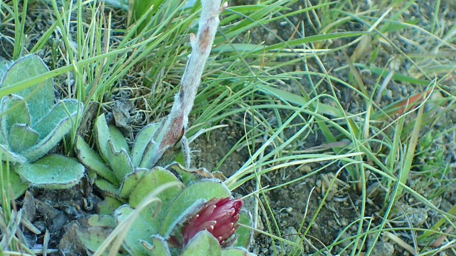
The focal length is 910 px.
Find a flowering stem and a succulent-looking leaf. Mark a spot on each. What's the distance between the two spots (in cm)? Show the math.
Flowering stem: at (205, 24), depth ≈ 34.6 cm
Succulent-looking leaf: at (191, 202), depth ≈ 36.0 cm
Gap in the image plane ≈ 6.9 cm
Depth gap = 36.0 − 34.6 = 1.4 cm
Total distance = √(gap in the image plane² + depth gap²) = √(6.9² + 1.4²) = 7.0 cm
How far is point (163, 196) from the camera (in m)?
0.368
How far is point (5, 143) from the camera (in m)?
0.368
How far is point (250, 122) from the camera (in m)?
0.449
